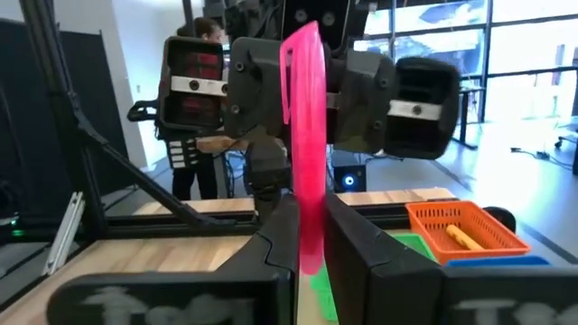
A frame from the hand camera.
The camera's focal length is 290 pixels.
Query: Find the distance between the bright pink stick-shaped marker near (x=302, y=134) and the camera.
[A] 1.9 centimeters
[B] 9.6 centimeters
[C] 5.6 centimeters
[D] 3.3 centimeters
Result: [B]
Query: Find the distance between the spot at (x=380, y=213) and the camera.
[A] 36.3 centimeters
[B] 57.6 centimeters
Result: [B]
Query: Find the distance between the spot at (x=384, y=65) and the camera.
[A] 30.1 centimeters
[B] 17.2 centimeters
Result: [B]
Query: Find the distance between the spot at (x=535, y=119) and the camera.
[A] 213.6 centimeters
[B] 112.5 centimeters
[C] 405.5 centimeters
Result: [C]
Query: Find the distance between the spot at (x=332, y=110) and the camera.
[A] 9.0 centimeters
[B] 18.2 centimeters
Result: [B]
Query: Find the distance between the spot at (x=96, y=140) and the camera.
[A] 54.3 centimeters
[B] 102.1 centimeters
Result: [A]
